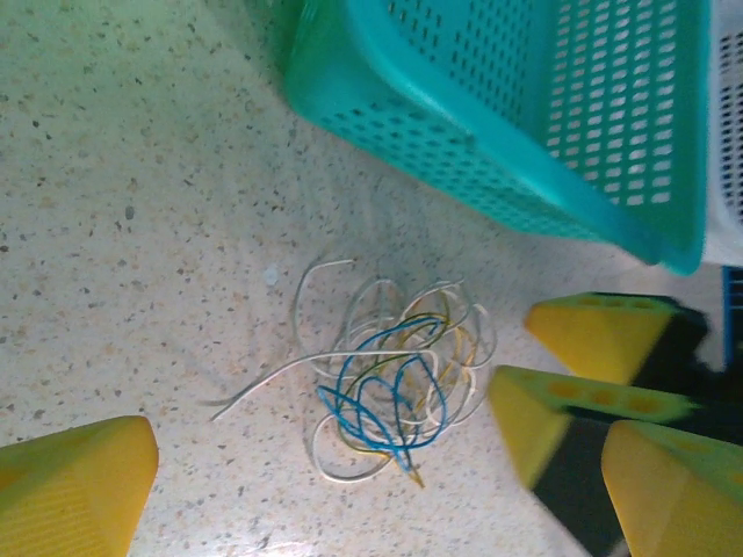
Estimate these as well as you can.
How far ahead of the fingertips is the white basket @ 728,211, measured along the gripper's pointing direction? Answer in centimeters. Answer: 21.6 centimeters or so.
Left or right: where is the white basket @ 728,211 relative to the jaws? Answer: Should be right.
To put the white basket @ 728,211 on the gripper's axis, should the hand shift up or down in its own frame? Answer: Shift down.
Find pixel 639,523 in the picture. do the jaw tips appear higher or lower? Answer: The jaw tips are higher in the picture.
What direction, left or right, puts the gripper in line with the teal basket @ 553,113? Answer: From what I can see, right.
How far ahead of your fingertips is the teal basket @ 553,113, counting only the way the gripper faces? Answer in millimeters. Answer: 285 millimeters forward.
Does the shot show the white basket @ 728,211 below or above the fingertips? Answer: In the shot, the white basket @ 728,211 is above the fingertips.
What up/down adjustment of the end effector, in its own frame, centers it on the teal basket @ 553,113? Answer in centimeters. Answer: Go 3.1 centimeters up.
